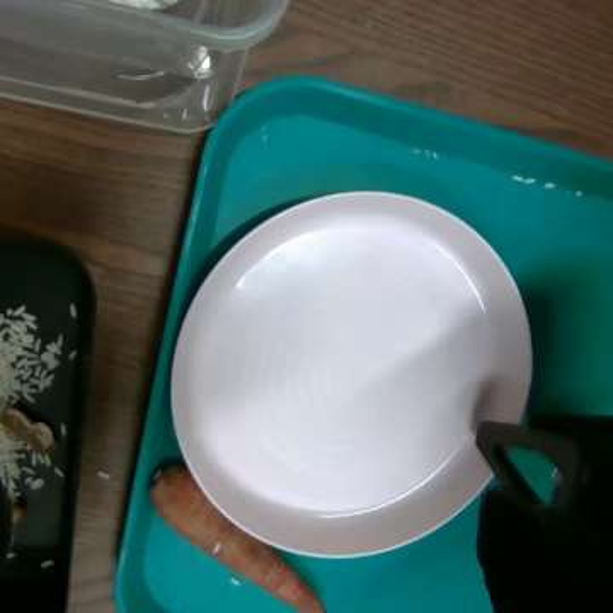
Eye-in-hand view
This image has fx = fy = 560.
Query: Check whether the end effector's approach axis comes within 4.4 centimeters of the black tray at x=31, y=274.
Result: No.
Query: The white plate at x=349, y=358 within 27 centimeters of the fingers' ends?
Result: Yes.
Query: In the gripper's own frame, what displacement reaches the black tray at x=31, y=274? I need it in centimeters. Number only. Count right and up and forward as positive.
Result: -10.0, -2.7, 16.7
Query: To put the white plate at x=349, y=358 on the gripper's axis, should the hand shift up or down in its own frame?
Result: down
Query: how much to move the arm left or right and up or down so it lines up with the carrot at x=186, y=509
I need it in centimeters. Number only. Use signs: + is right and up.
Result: -2.9, -13.2
